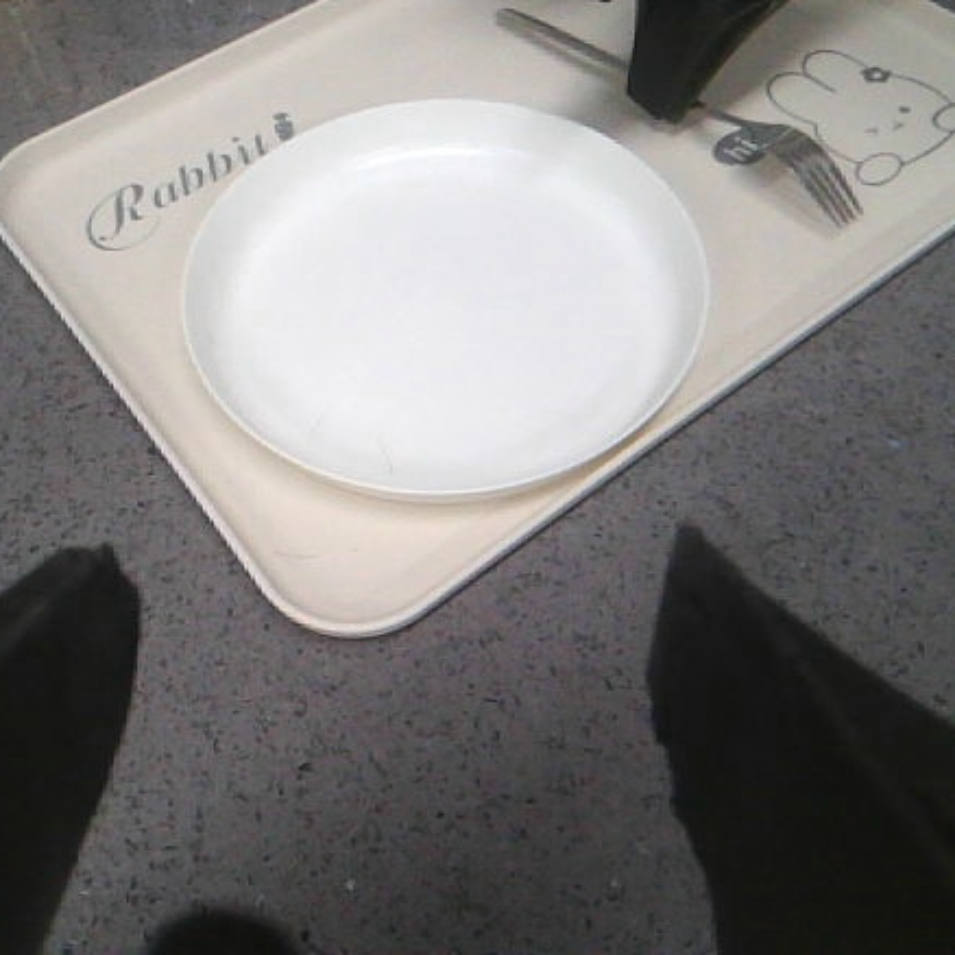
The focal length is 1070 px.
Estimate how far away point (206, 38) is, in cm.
50.1
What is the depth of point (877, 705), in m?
0.083
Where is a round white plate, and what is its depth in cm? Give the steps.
Pixel: (448, 295)
Edges: (184, 299), (705, 299)
Span in the image = 705 − 184 = 521 px
Real span ≈ 18.1 cm
Distance from the camera = focal length × real span ÷ span in the image = 1070 × 18.1 ÷ 521 = 37.2 cm
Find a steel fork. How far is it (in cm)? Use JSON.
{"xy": [792, 147], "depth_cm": 42.5}
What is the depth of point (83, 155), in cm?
45.2
